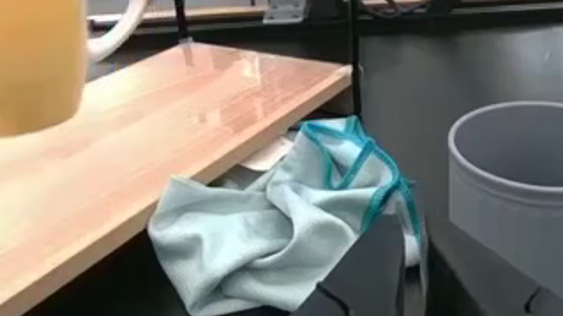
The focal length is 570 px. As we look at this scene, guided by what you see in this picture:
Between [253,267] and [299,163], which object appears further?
[299,163]

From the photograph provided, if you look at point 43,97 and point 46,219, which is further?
point 46,219

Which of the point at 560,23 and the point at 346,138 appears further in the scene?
the point at 560,23

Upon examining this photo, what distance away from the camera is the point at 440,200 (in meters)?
0.375

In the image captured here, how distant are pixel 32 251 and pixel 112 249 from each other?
0.038 meters

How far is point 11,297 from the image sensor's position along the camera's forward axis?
0.920ft

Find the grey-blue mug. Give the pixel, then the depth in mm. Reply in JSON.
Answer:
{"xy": [542, 191], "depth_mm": 217}

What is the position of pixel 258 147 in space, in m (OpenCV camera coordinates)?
(-0.015, -0.008, 0.410)

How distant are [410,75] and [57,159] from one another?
34.2 centimetres

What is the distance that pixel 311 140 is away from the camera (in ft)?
1.233

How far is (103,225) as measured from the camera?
1.065ft

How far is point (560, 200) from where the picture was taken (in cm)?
21.7

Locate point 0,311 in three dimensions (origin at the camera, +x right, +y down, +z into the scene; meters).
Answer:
(-0.125, 0.069, 0.278)

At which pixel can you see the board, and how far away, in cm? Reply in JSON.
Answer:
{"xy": [0, 228], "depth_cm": 33.3}

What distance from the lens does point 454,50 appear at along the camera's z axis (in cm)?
63.1

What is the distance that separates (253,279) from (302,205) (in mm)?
47

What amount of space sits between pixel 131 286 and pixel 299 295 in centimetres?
10.7

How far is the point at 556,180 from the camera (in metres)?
0.287

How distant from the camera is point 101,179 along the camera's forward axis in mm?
369
